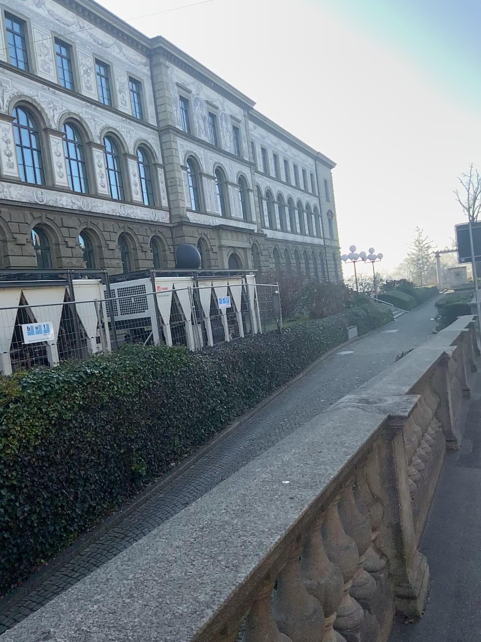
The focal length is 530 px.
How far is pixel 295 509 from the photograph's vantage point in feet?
4.59

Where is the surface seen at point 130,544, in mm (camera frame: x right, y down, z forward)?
(-260, 547, 1267)

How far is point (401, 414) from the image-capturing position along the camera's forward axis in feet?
8.73

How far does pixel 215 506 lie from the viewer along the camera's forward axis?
4.72 feet

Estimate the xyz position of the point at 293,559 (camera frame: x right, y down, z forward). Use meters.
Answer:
(0.18, 0.82, 1.78)

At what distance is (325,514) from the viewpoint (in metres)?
2.10

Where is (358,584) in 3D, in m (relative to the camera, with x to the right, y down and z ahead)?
(0.53, 1.21, 2.38)

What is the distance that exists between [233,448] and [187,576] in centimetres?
106

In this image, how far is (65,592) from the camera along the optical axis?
42.1 inches

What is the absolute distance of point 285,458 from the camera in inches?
72.4

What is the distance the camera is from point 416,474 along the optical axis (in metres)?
3.06

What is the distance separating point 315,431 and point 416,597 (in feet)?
3.83

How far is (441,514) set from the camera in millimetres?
3887

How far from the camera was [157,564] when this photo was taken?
111 centimetres
